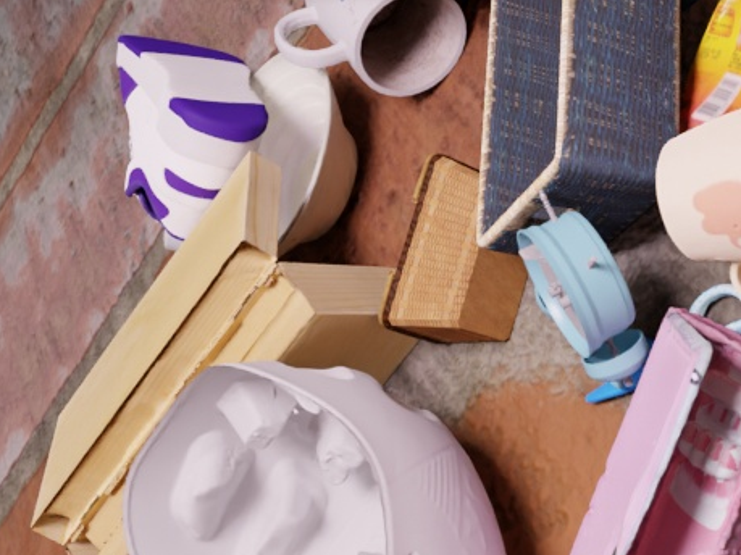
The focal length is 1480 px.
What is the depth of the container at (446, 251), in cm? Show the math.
Edges: (474, 168), (424, 339)
Actual size ≈ 11.0 cm
Size in the image = √((474 − 424)² + (339 − 168)²) = 178 px
Depth = focal length × actual size ÷ size in the image = 1480 × 11.0 ÷ 178 = 91.5 cm
